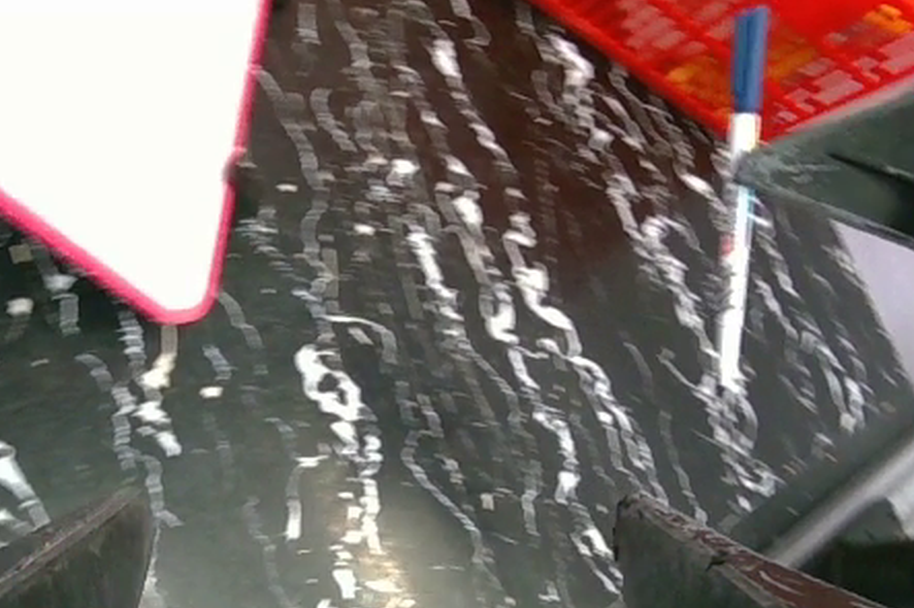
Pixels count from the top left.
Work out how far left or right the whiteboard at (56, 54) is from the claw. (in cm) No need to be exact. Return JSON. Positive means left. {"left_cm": 12}
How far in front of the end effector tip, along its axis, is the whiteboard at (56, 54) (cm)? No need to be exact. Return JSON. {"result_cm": 20}
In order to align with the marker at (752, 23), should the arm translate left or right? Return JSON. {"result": "right"}
